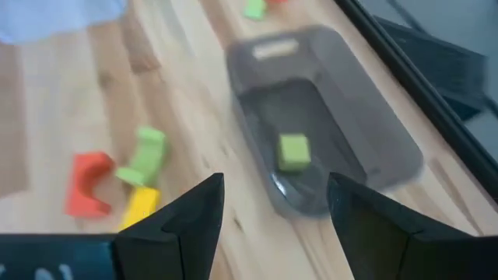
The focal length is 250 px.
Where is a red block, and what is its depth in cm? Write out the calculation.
Position in the image: (92, 163)
Edge pixels: (87, 217), (92, 152)
Apparent span = √((92 - 87)² + (217 - 152)²) = 65 px
Physical span ≈ 6.4 cm
Depth = focal length × physical span / apparent span = 250 × 6.4 / 65 = 24.6 cm
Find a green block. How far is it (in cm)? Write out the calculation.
Position in the image: (294, 158)
Edge pixels: (294, 134), (294, 171)
Apparent span = 171 - 134 = 37 px
Physical span ≈ 4.3 cm
Depth = focal length × physical span / apparent span = 250 × 4.3 / 37 = 29.1 cm
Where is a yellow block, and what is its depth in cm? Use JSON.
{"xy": [145, 195], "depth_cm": 25.2}
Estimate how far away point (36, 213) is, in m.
0.253
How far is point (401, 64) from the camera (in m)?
0.372
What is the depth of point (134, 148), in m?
0.292
